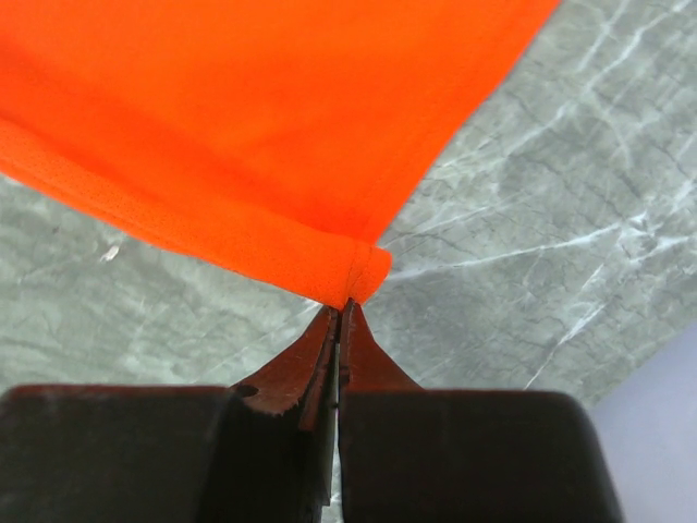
Estimate the distance that separates the point at (113, 67) and the point at (178, 272). (in millimetres) Leave out the unit.
Answer: 81
Camera-to-point at (178, 272) range? (in millimetres) Leave out the unit.
Answer: 182
What's the distance to the point at (113, 67) from the camera position? (in millimetres) Leave out the unit.
Answer: 150
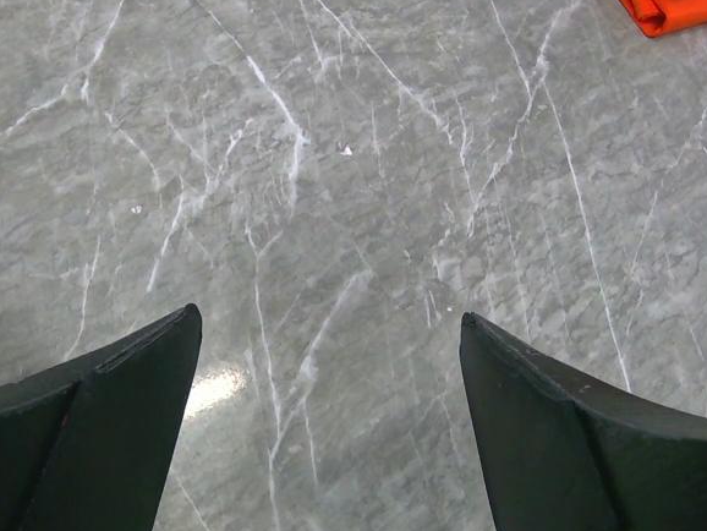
Estimate the distance that separates the point at (283, 357) and the point at (458, 169). (in millimetres) Leave out the unit.
Answer: 223
Camera-to-point at (328, 226) range? (in millimetres) Leave out the unit.
Answer: 388
What's the distance to the point at (469, 503) from the camera position? (in millimetres) Leave out the unit.
Answer: 338
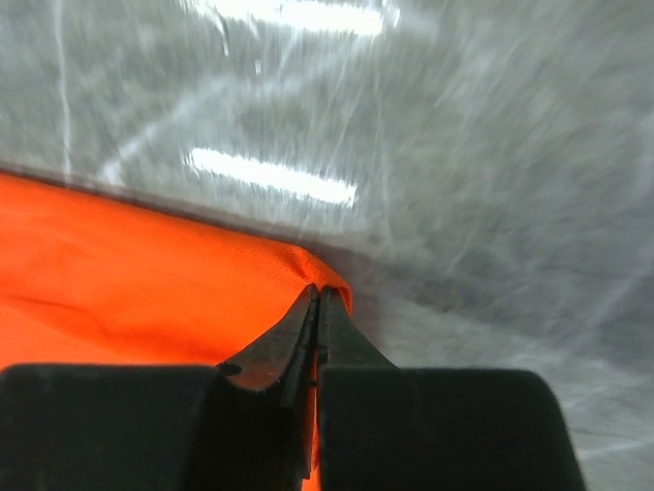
Estimate the distance that separates the point at (180, 272) and the point at (399, 99). (in millimetres) Leave out the unit.
Answer: 123
Camera-to-point at (337, 177) range? (in millimetres) Leave out the unit.
Answer: 143
What's the distance to the point at (134, 144) from the camera position? (in millimetres) Leave out the unit.
Answer: 172
